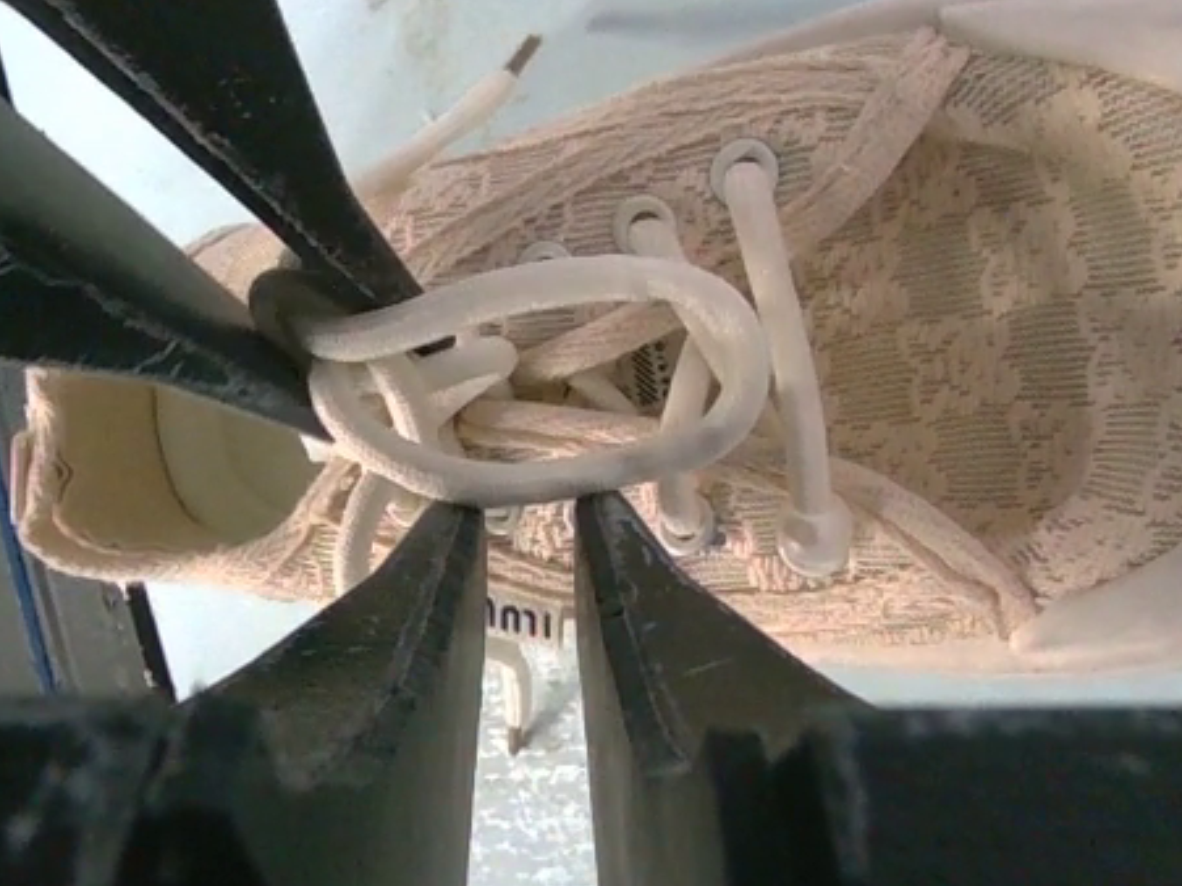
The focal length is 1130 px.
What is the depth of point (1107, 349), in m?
0.136
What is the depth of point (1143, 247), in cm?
12.8
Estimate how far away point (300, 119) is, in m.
0.111
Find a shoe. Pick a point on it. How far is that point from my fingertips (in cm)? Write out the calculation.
Where the fingertips would meet: pixel (525, 502), depth: about 14.9 cm
Shoe: pixel (1149, 391), depth: about 13.0 cm
Ahead = object depth - fingertip depth = 13.0 - 14.9 = -1.9 cm
Right of the fingertips: about 7.2 cm
Down from the fingertips: about -1.5 cm
Total distance = sqrt(ahead^2 + right^2 + down^2) = sqrt((-1.9)^2 + 7.2^2 + (-1.5)^2) = 7.6 cm
